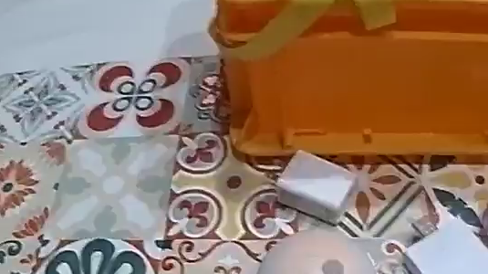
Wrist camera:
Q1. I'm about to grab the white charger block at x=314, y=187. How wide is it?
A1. approximately 49 mm

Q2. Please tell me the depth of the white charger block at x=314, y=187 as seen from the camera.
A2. approximately 369 mm

